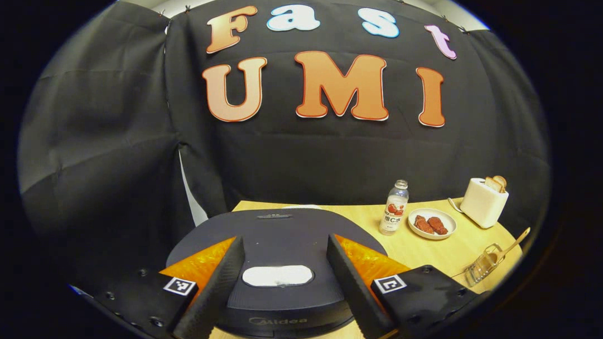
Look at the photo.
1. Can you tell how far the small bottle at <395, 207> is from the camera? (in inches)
18.1 inches.
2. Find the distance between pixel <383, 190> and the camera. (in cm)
71.5 centimetres.
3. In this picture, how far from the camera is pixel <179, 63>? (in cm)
60.5 centimetres.
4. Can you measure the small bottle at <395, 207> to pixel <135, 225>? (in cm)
96.1 centimetres.
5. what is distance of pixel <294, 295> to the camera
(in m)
0.098 metres.
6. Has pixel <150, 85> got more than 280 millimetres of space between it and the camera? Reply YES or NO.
YES.
